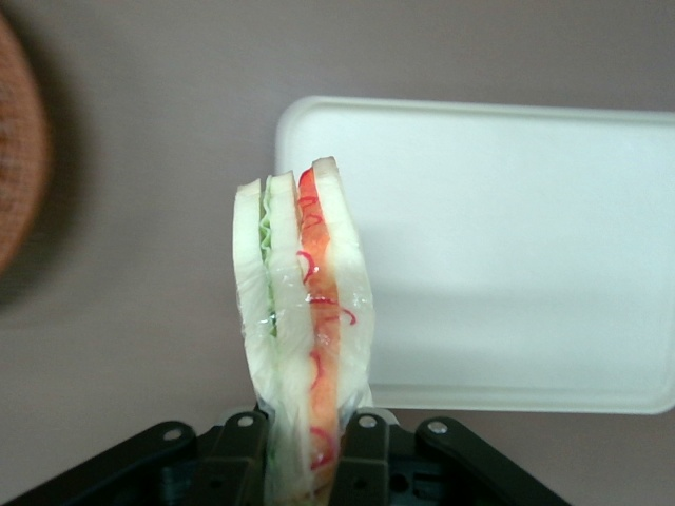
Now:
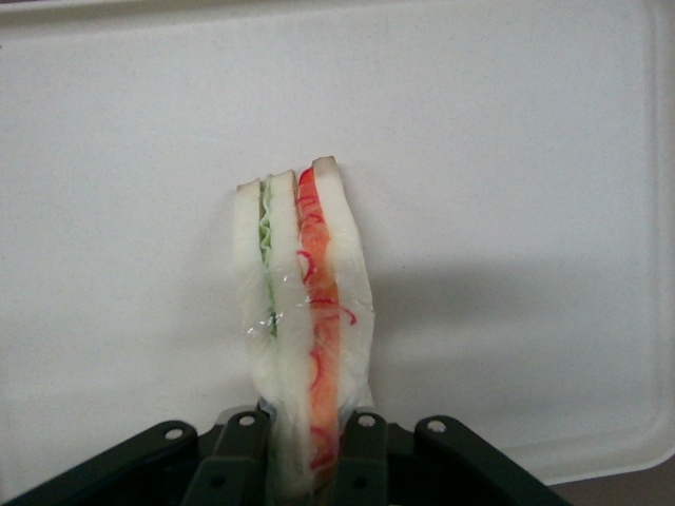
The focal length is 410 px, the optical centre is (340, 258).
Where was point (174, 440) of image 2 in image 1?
on the gripper
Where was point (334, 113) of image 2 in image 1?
[514, 178]
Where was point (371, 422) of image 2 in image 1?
on the gripper
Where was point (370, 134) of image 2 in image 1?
[532, 193]
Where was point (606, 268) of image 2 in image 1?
[651, 292]
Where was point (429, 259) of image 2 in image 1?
[549, 269]
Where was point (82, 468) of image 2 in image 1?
on the gripper
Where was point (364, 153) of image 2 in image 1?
[526, 203]
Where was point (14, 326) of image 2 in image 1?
hidden
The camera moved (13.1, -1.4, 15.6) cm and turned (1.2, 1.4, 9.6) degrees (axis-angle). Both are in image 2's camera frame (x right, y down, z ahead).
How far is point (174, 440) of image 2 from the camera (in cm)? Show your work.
Match in image 1: it moves with the camera, so can't triangulate
Estimated depth ~ 11.1 cm
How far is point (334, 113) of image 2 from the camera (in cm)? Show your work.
Match in image 1: (514, 178)
Lens distortion: small
With the camera's turn undone = (514, 178) rotated by (-1.2, -1.4, -9.6) degrees = (487, 161)
Parallax in x = 487 - 334 = 153 px
Pixels from centre = 487 - 340 = 147 px
Depth = (focal length * move right - pixels from centre * move ahead) / parallax = (410 * 13.1 - 147 * 15.6) / 153 = (5371 - 2293.2) / 153 = 3077.8 / 153 = 20.1 cm
